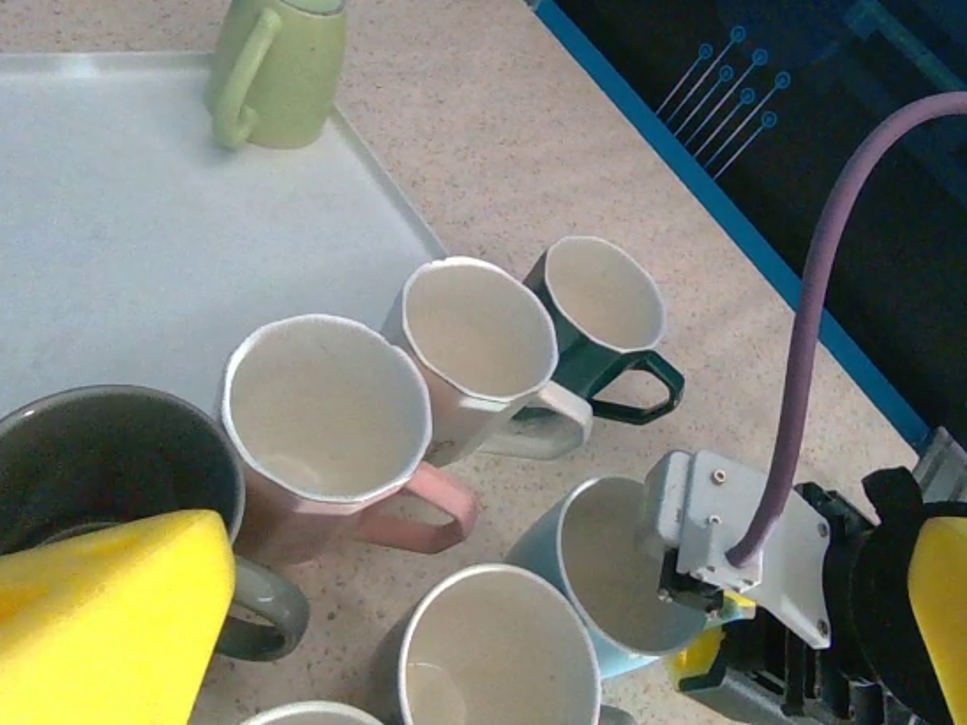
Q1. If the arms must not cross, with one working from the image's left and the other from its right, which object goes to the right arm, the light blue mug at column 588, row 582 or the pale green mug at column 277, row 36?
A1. the light blue mug

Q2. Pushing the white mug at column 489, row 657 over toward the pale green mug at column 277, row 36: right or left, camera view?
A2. left

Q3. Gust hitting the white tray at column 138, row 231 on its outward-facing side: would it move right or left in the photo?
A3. right

